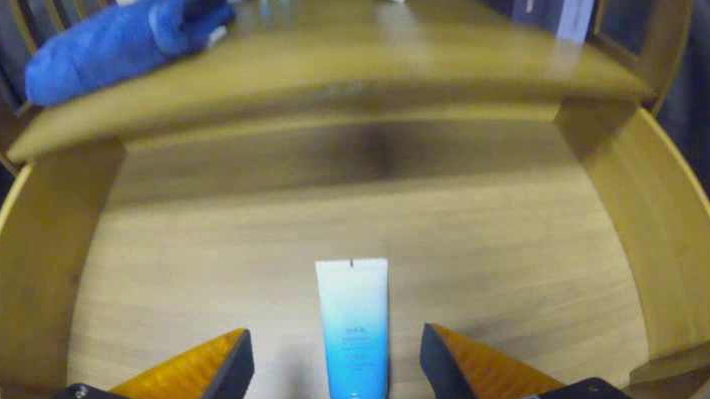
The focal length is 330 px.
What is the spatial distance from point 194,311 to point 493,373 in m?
0.223

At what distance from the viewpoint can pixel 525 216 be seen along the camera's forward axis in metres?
0.263

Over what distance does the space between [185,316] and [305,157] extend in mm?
200

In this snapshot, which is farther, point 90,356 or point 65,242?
point 65,242

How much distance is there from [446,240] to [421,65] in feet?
0.502

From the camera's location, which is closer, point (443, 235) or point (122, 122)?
point (122, 122)

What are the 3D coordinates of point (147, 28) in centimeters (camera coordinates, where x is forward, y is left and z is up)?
(16.3, 14.0, 13.9)

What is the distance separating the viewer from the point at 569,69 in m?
0.202

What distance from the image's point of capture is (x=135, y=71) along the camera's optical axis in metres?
0.186

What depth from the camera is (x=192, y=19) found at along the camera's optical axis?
18.6cm

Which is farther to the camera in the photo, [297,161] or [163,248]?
[297,161]

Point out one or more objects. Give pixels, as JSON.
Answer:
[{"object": "tube", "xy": [352, 340]}, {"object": "drawer", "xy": [29, 270]}]

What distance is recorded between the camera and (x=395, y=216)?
10.74 inches

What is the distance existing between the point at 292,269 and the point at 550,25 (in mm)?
351

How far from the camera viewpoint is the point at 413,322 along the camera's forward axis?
0.218 meters

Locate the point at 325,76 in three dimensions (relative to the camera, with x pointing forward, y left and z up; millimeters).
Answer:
(178, 16, 82)

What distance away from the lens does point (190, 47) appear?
0.644ft

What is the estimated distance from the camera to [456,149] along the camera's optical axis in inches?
12.40
